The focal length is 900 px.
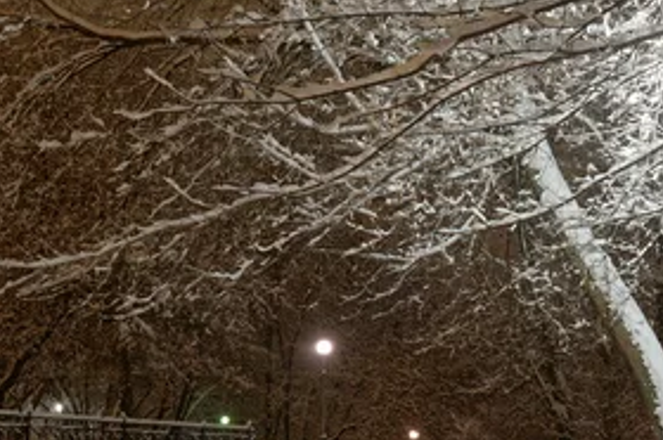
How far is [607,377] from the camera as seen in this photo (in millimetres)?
22642

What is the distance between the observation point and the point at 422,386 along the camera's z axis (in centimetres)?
3079

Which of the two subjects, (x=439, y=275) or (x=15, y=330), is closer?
(x=15, y=330)

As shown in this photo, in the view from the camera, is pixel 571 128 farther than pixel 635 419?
No

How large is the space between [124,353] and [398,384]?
38.0 feet

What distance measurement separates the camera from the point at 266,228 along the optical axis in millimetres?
9784

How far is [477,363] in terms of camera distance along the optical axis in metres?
28.1

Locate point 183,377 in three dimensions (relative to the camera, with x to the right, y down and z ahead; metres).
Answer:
(-4.11, 4.43, 25.30)

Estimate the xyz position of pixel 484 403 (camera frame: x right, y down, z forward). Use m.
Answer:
(5.32, 6.38, 30.59)

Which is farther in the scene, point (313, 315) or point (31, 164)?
point (313, 315)

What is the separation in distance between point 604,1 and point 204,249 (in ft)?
24.7

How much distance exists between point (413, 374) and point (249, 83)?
87.7 feet

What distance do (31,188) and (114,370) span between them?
11.8 meters

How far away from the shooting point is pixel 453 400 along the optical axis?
31.2 meters

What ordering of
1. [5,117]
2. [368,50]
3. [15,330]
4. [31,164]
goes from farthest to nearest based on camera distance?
[15,330] > [31,164] > [5,117] > [368,50]

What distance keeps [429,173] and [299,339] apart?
1057 inches

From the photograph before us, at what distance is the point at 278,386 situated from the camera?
32.9m

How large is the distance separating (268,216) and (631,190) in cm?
472

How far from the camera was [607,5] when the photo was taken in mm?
3952

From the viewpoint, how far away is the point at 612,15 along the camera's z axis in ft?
21.0

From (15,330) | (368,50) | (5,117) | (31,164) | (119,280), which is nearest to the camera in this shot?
(368,50)

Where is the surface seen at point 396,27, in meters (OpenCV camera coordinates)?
(0.44, -1.28, 6.09)

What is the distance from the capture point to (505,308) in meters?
20.7
